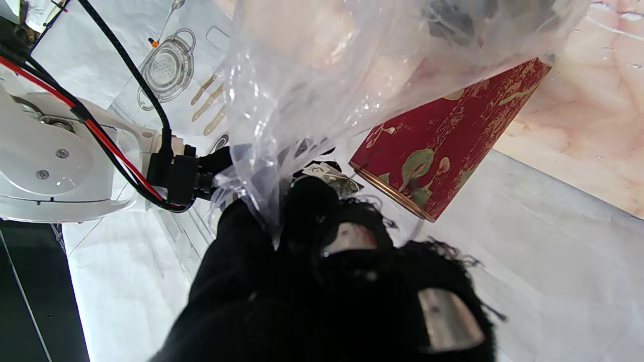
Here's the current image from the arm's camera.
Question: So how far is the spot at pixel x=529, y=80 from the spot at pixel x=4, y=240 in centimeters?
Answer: Between the spot at pixel x=529, y=80 and the spot at pixel x=4, y=240, the distance is 373.9 cm.

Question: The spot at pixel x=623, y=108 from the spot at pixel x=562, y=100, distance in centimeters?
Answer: distance from the spot at pixel x=623, y=108 to the spot at pixel x=562, y=100 is roughly 4.7 cm

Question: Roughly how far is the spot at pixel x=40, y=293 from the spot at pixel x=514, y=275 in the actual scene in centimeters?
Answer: The estimated distance from the spot at pixel x=514, y=275 to the spot at pixel x=40, y=293 is 319.6 cm.

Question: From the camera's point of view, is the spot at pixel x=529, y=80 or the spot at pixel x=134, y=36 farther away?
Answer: Out of the spot at pixel x=134, y=36 and the spot at pixel x=529, y=80, the one further from the camera is the spot at pixel x=134, y=36.

